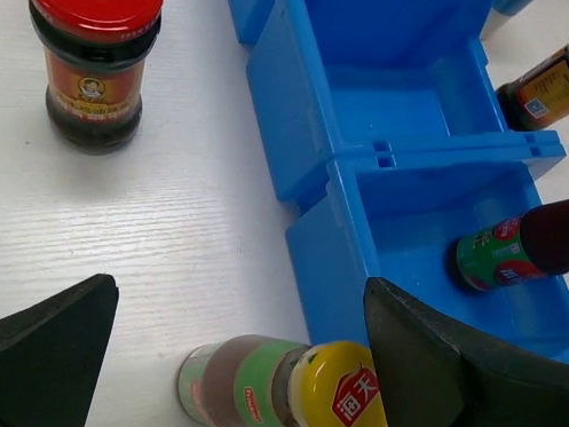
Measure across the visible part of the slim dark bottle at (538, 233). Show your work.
Physical span ≈ 5.0 cm
Endpoints: (533, 208), (548, 275)
Span in the image = √((548 − 533)² + (275 − 208)²) = 69 px
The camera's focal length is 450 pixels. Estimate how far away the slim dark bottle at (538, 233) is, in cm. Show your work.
Distance = focal length × physical span / span in the image = 450 × 5.0 / 69 = 32.6 cm
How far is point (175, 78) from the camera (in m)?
0.372
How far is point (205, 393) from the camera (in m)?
0.224
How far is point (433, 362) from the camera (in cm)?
9.0
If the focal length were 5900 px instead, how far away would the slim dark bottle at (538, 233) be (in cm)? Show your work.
Distance = focal length × physical span / span in the image = 5900 × 5.0 / 69 = 427.5 cm
